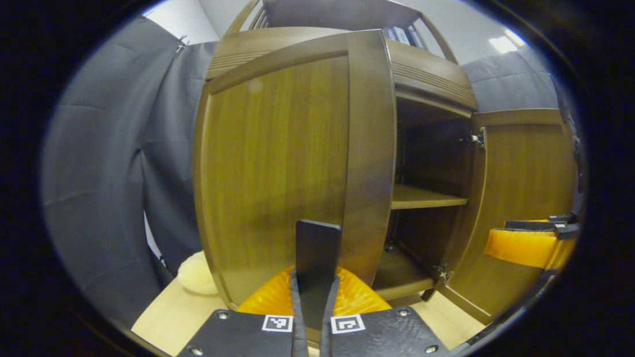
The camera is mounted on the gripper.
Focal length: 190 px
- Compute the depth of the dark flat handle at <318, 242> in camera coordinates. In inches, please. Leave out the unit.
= 4.2
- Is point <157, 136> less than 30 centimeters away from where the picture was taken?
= no
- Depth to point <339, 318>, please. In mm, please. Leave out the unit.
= 64
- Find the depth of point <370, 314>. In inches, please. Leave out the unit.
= 2.5
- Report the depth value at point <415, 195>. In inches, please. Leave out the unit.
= 14.3
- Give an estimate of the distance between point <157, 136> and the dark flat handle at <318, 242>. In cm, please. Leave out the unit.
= 96.4
